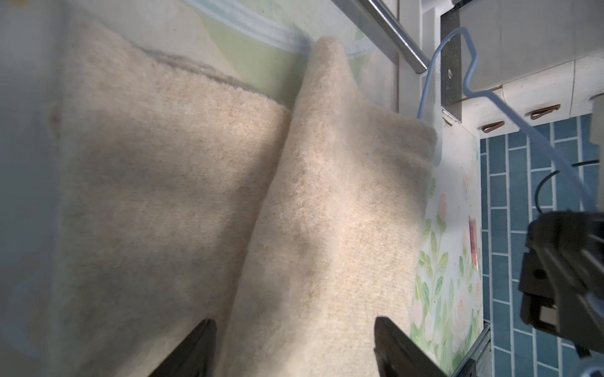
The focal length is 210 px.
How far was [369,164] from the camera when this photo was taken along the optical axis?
0.167 meters

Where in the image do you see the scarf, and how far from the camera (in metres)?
[327, 212], 0.128 metres

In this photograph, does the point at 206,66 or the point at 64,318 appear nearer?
the point at 64,318

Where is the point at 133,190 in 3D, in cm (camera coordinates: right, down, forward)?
(-7.3, -0.5, 9.5)

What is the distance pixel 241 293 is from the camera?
0.111m

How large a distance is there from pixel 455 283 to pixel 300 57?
49.6cm

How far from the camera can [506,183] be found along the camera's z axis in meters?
0.606

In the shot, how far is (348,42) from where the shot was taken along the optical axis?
216mm

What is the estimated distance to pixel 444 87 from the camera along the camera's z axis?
0.352m

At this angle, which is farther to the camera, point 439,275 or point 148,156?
point 439,275

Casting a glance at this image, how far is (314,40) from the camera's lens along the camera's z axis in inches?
7.27

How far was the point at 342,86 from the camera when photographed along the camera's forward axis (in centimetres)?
14.7

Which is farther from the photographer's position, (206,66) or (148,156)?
(206,66)

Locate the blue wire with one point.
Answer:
(514, 117)

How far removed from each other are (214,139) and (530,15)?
549 mm

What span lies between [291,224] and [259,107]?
0.076 meters

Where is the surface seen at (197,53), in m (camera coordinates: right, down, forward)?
(-0.057, -0.081, 0.123)

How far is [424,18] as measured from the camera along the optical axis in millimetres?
271
